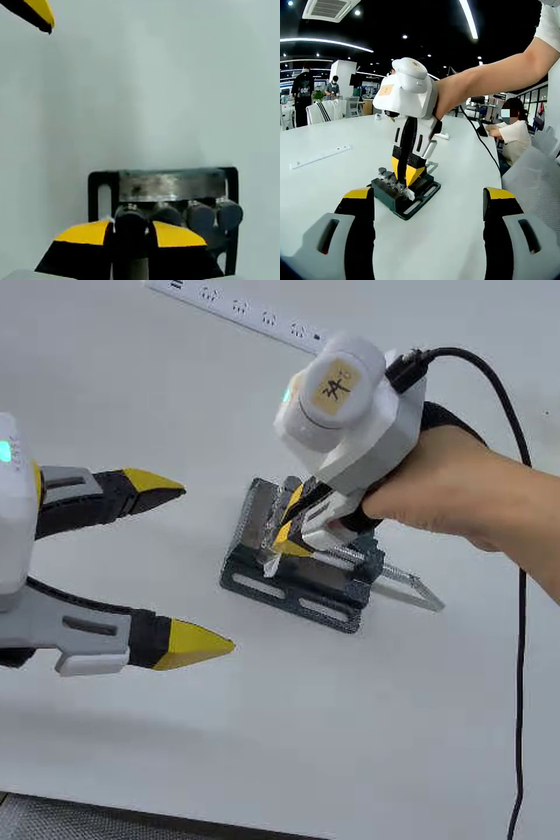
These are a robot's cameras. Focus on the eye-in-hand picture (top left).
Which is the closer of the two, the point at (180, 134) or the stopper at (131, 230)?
The stopper at (131, 230) sits closer.
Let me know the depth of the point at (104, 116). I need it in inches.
Roughly 8 in.
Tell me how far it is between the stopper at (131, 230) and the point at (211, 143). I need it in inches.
Roughly 5 in.
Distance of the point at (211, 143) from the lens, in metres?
It's 0.20 m away.
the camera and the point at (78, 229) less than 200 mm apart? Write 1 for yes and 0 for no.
1
